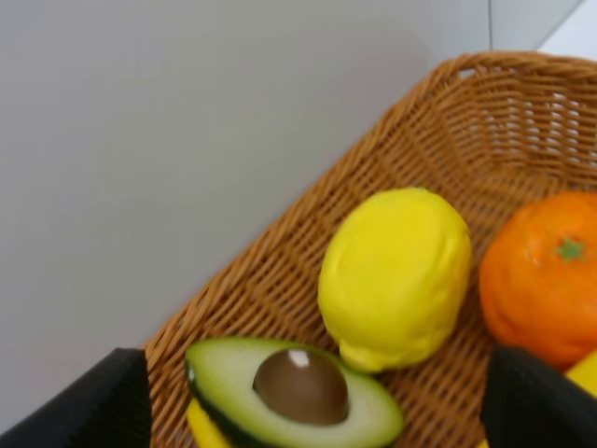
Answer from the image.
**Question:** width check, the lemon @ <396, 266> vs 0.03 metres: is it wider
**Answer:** Yes

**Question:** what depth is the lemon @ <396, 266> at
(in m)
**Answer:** ~0.220 metres

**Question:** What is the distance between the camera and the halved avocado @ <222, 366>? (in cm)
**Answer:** ~22.0 centimetres

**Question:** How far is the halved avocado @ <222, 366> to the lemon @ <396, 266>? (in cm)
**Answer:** ~7.8 centimetres

